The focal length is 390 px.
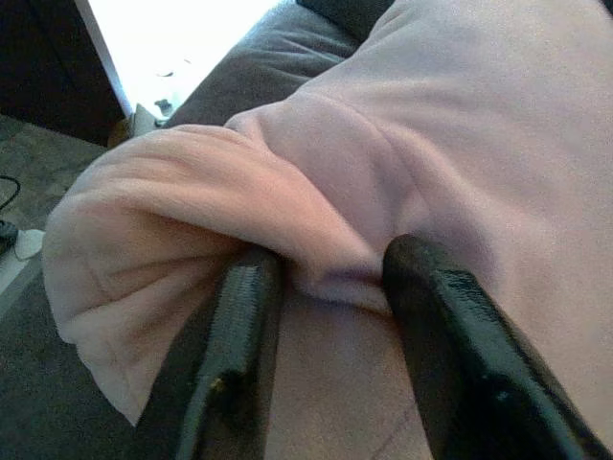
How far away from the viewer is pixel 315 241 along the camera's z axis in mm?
92

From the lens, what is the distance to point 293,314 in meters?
0.098

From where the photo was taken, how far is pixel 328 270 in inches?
3.64

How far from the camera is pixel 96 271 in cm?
9.5

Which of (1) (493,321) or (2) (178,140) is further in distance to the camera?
(2) (178,140)

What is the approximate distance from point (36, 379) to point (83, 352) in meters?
0.174

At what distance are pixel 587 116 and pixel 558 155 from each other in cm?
2.5

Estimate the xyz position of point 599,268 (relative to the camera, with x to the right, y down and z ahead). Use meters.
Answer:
(0.081, 0.012, 0.111)

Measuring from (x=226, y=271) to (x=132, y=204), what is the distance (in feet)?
0.094

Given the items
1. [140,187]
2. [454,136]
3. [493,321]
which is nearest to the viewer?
[493,321]

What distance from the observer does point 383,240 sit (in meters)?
0.104

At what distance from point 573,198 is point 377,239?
0.064 m

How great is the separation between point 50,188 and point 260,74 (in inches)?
35.27

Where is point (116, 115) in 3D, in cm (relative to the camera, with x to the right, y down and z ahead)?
(-51.6, -29.2, 100.8)

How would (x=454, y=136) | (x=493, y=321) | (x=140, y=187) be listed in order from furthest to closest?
(x=454, y=136) → (x=140, y=187) → (x=493, y=321)

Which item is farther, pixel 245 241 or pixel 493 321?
pixel 245 241

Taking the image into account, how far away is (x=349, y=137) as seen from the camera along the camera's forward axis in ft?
0.376

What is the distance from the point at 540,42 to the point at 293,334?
0.456 feet

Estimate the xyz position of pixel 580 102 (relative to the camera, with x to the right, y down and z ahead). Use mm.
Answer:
(92, -43, 135)

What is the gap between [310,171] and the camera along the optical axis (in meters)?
0.111

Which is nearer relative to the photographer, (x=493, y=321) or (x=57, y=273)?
(x=493, y=321)

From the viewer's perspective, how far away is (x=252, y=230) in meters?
0.089

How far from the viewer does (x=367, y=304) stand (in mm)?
95
